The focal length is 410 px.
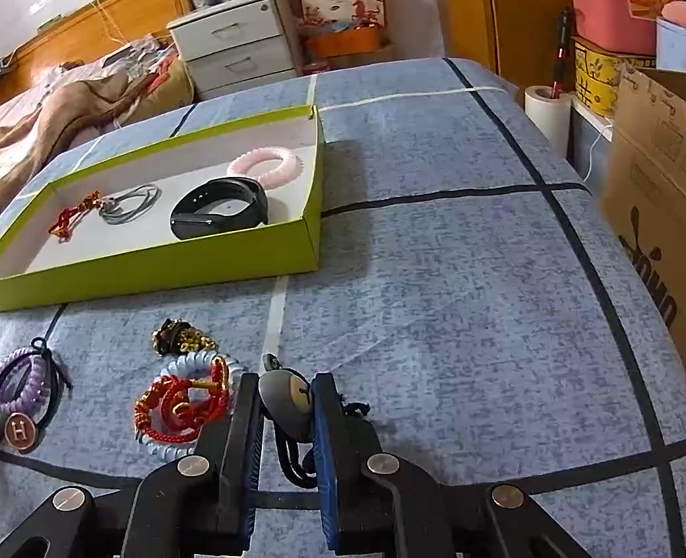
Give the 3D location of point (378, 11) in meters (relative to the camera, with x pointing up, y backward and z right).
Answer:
(1.060, -1.368, 0.182)

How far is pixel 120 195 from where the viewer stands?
0.32 m

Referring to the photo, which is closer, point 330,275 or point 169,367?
point 169,367

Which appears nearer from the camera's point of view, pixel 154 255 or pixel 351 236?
pixel 154 255

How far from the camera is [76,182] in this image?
0.32 meters

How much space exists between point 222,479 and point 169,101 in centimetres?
139.6

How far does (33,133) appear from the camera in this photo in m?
0.94

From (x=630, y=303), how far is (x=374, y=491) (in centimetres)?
15.6

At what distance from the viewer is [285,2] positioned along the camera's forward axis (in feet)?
4.09

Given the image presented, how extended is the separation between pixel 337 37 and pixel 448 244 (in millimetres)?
1519

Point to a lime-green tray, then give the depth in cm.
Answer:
(154, 271), 20.1 cm

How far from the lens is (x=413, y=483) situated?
0.07m

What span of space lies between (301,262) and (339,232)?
0.03m

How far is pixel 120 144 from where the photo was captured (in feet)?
1.40

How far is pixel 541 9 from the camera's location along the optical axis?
781mm

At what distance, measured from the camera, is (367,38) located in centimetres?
141.4

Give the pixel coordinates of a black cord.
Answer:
(289, 407)

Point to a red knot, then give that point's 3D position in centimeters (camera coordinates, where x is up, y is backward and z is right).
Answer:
[187, 403], at (-4.9, -14.6, -6.0)

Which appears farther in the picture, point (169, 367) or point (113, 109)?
point (113, 109)

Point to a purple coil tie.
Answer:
(22, 377)

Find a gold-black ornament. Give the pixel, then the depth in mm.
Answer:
(177, 337), 178 mm

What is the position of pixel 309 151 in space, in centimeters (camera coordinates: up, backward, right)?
(9.7, -29.7, -2.4)
